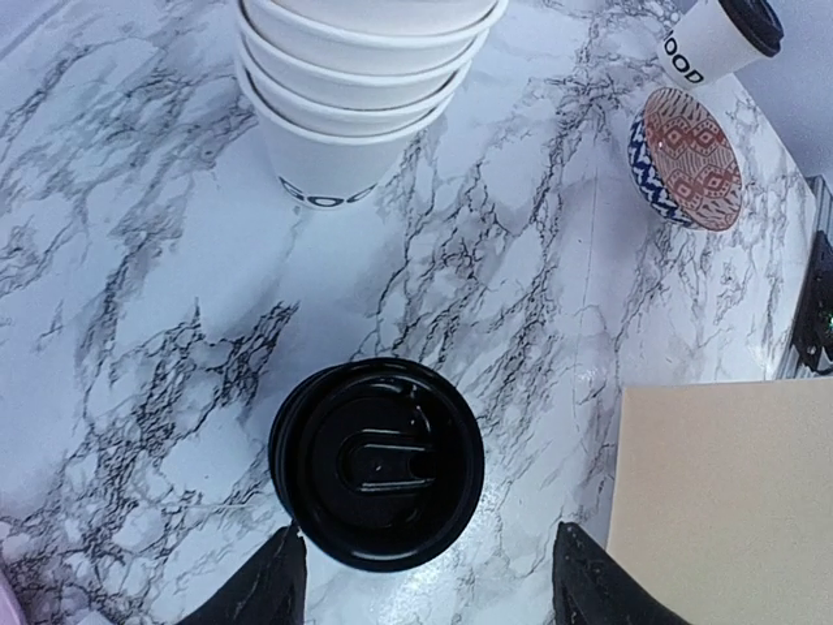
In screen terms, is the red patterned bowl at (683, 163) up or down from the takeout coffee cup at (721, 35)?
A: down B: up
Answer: A: down
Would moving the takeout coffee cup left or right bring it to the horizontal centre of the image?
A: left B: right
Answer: A: left
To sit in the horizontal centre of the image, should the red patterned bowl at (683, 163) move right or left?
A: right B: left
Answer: B: left
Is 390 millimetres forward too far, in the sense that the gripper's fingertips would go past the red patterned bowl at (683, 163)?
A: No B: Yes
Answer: B: Yes
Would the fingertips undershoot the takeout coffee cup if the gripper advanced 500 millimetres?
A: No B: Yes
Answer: A: No
